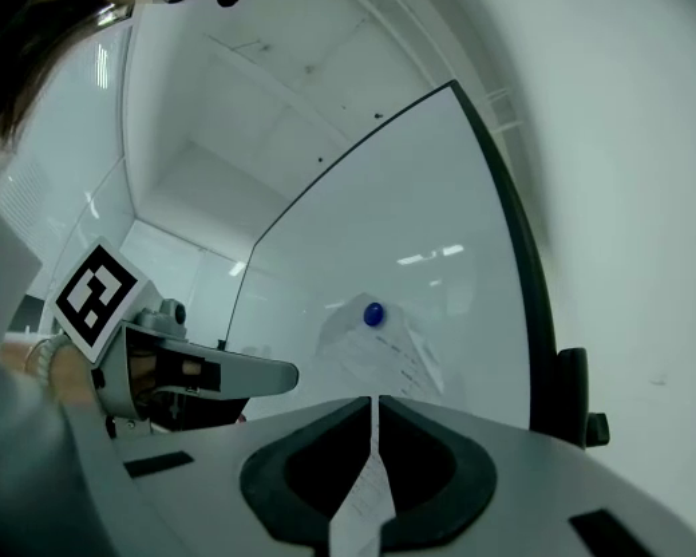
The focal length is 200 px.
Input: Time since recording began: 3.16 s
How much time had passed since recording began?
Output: 3.16 s had passed since recording began.
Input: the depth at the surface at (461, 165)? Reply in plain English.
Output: The distance between the lens and the surface at (461, 165) is 22.0 cm.
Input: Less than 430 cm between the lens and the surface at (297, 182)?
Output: yes
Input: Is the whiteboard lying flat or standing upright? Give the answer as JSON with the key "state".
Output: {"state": "upright"}
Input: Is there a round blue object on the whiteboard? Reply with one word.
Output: Yes
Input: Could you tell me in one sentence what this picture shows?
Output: A wide-angle view from a gripper shows a dark-framed whiteboard with a sheet of paper on it, while a person's arm and another gripper-like device with a black-and-white square marker appear on the left.
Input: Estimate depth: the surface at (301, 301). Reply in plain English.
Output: In this image, the depth of the surface at (301, 301) is roughly 40.4 cm.
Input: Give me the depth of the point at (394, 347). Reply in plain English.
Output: From the lens, the point at (394, 347) is about 20.1 cm away.
